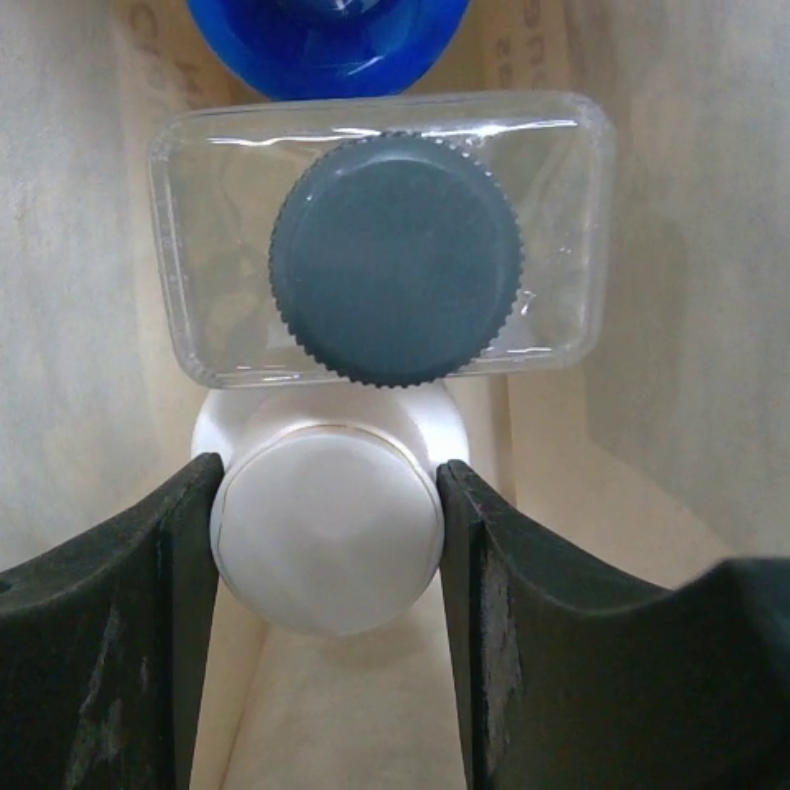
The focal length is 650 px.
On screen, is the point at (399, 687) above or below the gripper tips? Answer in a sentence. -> In the image, the point at (399, 687) is below the gripper tips.
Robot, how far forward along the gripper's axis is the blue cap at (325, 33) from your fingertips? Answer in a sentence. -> The along-axis distance from the fingertips to the blue cap at (325, 33) works out to 0.036 m.
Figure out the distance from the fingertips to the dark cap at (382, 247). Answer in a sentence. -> Distance from the claw tips to the dark cap at (382, 247) is estimated at 0.073 m.
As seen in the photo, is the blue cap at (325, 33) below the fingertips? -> No.
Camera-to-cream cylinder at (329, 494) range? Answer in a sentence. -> Looking through the camera, the cream cylinder at (329, 494) is about 0.124 m away.
